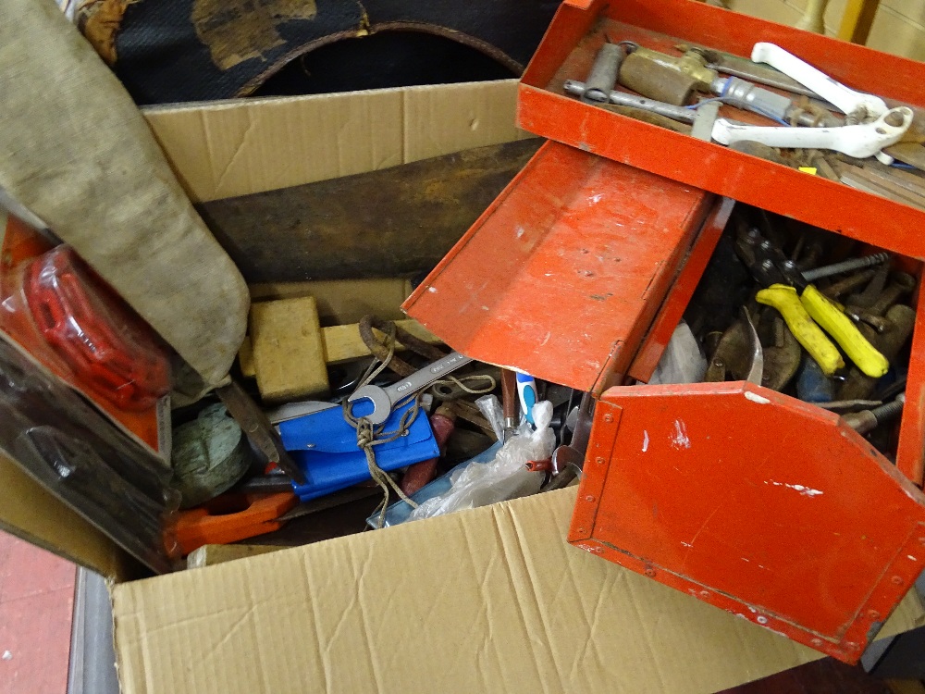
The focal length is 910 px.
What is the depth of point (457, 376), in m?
0.914
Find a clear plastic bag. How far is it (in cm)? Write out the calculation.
Pixel: (497, 471)
Edge pixels: (408, 519), (552, 432)
Size in pixels = sqrt((552 - 408)**2 + (519 - 432)**2) = 168 px
Physical size ~ 15.0 cm
Distance from the camera = focal length * physical size / size in pixels = 910 * 15.0 / 168 = 81.2 cm
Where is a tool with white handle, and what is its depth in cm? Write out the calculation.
Pixel: (825, 136)
Edge pixels: (714, 136), (905, 132)
Size in pixels = sqrt((905 - 714)**2 + (136 - 132)**2) = 191 px
Physical size ~ 14.7 cm
Distance from the camera = focal length * physical size / size in pixels = 910 * 14.7 / 191 = 70.0 cm
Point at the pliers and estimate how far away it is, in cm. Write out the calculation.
Pixel: (807, 309)
Edge pixels: (738, 235), (873, 377)
Size in pixels = sqrt((873 - 738)**2 + (377 - 235)**2) = 196 px
Physical size ~ 15.5 cm
Distance from the camera = focal length * physical size / size in pixels = 910 * 15.5 / 196 = 72.0 cm
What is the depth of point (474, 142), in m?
0.885
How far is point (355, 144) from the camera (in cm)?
84.9
